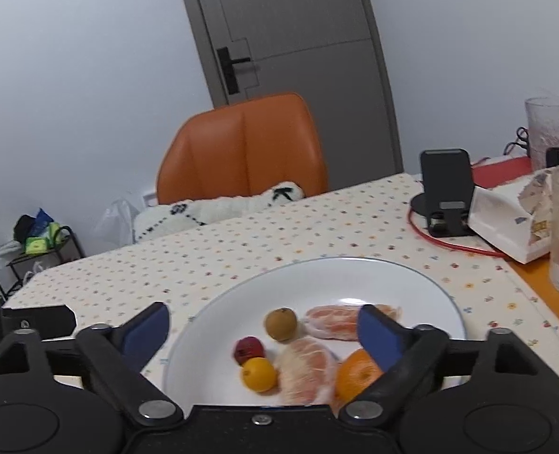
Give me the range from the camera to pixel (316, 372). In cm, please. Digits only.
21.5
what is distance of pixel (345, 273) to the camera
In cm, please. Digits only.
29.9
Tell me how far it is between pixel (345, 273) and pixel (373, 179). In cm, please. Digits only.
163.3
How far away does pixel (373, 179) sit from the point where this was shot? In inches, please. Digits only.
72.5
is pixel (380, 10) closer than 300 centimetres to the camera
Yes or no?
Yes.
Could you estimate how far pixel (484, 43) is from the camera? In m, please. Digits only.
0.811
